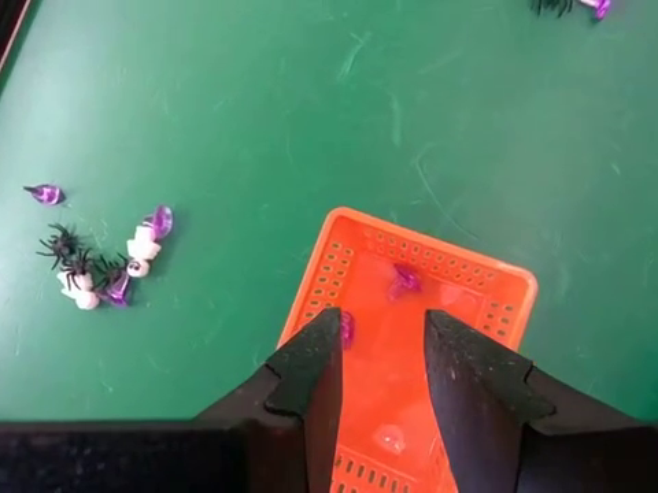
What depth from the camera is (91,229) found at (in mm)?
333

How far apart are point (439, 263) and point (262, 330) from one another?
128 mm

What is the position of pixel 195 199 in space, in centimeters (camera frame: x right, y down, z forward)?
(-9.5, -3.4, 31.9)

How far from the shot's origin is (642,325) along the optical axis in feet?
0.834

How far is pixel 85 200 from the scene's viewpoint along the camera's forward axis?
336 millimetres

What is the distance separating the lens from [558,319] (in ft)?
0.865

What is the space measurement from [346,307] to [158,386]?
144 mm

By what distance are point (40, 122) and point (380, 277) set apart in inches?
11.45

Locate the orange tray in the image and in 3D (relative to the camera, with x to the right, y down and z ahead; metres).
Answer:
(450, 267), at (0.068, 0.012, 0.245)

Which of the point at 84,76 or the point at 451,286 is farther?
the point at 84,76

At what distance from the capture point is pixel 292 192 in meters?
0.306

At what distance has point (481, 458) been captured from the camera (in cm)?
7.1

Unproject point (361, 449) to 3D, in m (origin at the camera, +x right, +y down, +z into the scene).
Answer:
(0.020, 0.128, 0.276)

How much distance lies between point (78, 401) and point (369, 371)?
0.212 m

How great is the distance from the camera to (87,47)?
1.149ft

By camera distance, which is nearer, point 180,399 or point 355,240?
point 355,240

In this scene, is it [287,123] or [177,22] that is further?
[177,22]

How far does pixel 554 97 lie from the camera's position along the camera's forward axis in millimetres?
278
